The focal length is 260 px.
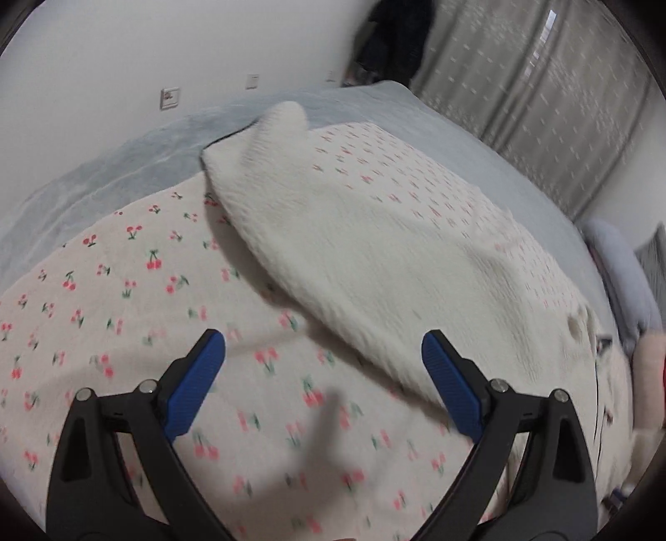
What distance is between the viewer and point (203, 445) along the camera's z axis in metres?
0.110

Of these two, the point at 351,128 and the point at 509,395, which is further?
the point at 351,128

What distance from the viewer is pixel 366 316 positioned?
0.581ft

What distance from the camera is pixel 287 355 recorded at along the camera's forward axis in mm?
162

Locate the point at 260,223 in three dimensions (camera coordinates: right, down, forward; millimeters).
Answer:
(-48, -32, 192)

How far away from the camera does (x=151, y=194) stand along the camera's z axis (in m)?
0.200

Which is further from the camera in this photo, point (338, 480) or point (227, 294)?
point (227, 294)

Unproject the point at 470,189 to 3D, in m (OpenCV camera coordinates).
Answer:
(0.310, -0.160, 0.459)

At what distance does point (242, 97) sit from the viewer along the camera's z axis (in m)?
1.002

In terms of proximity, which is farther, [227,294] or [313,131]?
[313,131]

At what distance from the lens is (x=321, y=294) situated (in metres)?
0.175

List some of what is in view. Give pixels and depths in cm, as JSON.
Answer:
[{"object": "cherry-print sheet", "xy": [104, 291], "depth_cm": 13.1}]

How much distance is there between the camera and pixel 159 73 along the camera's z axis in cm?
55.3

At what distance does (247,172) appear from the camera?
0.715ft

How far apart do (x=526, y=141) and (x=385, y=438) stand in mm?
2361

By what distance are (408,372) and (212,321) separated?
0.447 ft

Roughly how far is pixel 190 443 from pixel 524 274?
1.544 ft

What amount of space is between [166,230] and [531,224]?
0.770 m
